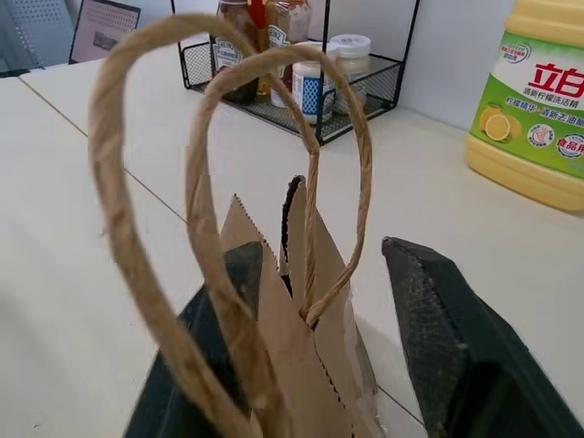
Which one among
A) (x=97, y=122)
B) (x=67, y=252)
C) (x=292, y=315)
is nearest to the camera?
(x=97, y=122)

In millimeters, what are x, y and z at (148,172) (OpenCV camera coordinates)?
(-151, -52, 396)

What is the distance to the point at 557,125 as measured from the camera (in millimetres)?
327

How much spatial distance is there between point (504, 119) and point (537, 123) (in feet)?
0.103

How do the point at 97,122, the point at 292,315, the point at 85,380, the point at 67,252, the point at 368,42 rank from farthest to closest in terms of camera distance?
the point at 368,42 → the point at 67,252 → the point at 85,380 → the point at 292,315 → the point at 97,122

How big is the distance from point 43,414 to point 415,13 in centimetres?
55.8

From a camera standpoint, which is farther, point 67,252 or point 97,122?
point 67,252

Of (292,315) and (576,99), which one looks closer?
(292,315)

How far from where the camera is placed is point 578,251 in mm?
316

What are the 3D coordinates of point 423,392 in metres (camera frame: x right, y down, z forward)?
(0.028, 0.036, 0.073)

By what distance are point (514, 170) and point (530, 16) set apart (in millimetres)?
141

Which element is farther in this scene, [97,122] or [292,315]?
[292,315]

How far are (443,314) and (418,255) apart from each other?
0.72 inches

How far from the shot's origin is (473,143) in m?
0.397

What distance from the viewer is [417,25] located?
47.7 centimetres

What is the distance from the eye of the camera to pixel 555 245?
0.323 meters

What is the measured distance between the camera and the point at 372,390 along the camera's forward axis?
0.214 metres

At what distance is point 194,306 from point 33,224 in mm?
331

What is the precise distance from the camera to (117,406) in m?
0.202

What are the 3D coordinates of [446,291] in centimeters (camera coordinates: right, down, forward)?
(3.1, 1.4, 6.9)

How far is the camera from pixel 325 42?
1.243 ft

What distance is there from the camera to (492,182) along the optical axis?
15.79 inches

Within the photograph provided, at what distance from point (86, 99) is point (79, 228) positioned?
31.8 centimetres
